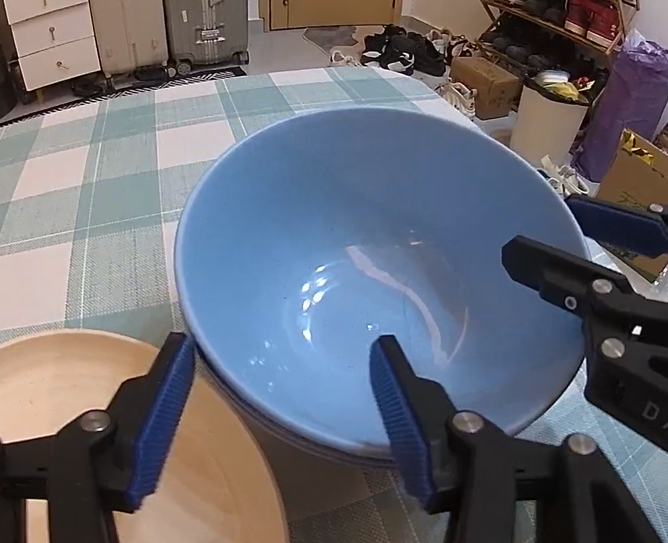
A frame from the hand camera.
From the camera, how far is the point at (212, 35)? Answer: approx. 1.868 metres
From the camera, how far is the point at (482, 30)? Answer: approx. 2.239 metres
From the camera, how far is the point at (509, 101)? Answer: approx. 1.969 metres
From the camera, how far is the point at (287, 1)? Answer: approx. 2.549 metres
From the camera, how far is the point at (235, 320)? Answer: approx. 0.197 metres
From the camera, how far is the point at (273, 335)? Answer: approx. 0.218 metres
